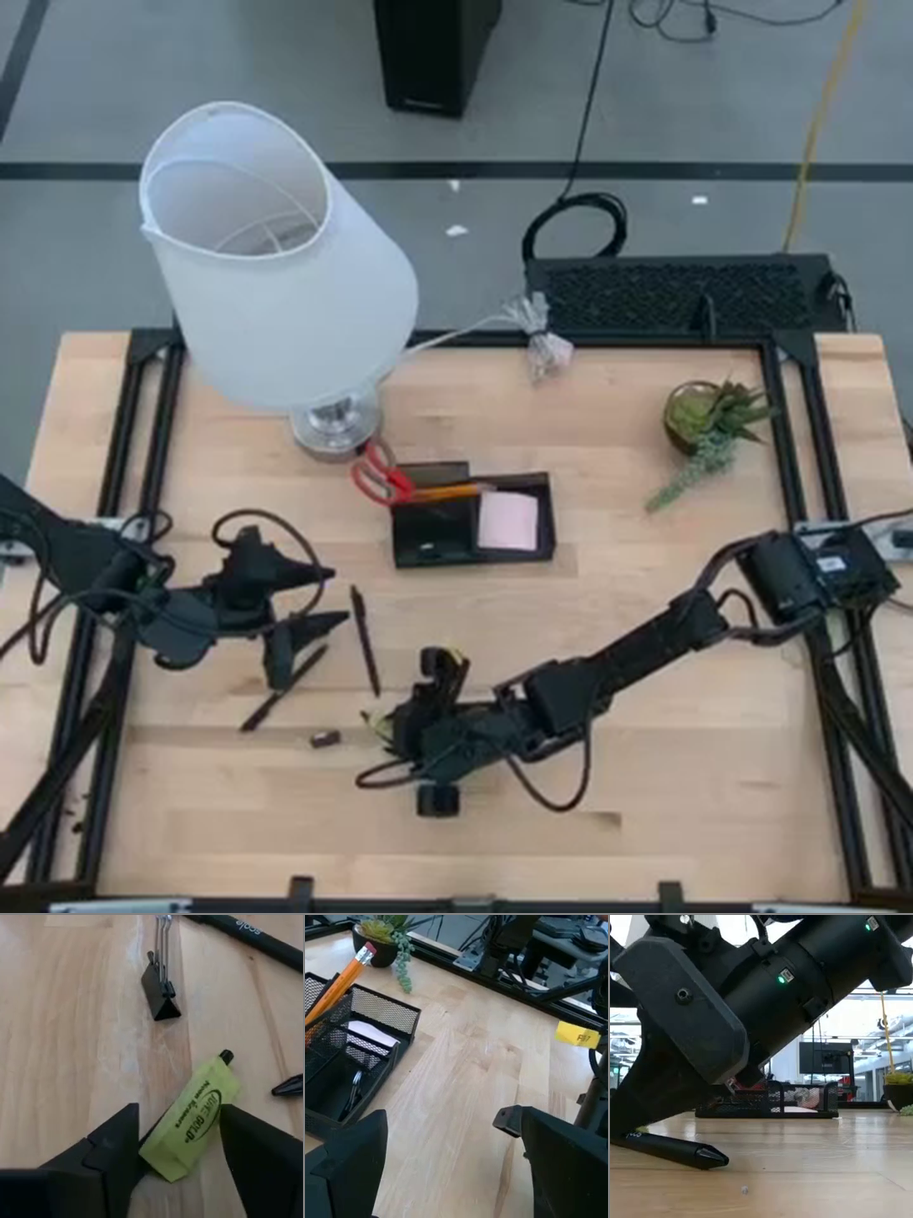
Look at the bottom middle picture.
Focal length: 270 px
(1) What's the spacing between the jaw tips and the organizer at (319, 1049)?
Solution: The organizer at (319, 1049) is located 19.5 centimetres from the end effector's fingertips.
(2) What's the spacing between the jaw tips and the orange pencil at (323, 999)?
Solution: The orange pencil at (323, 999) is located 19.5 centimetres from the end effector's fingertips.
